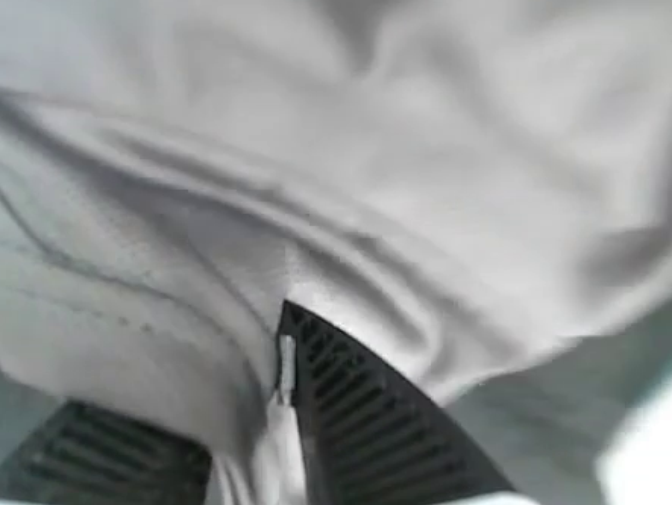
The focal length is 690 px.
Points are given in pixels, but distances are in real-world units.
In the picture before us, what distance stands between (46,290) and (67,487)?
0.151ft

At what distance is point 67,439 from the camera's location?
0.096 m

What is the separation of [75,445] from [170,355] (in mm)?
25

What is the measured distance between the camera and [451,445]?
101mm

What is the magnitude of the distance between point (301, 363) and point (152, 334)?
27 millimetres

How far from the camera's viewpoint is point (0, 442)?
0.645ft

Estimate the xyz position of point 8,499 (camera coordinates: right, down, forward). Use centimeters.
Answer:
(-4.1, 3.1, 8.5)

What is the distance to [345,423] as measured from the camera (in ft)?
0.343

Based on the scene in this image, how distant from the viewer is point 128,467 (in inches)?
3.71

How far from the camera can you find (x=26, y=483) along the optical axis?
0.089 metres

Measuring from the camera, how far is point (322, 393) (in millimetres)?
111

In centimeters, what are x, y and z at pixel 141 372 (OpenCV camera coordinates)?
(-3.2, 2.0, 11.2)

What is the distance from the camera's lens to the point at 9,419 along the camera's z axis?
0.192m

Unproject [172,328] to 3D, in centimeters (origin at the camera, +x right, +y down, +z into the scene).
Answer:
(-2.9, 1.4, 12.3)

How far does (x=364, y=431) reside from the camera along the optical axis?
0.338 ft
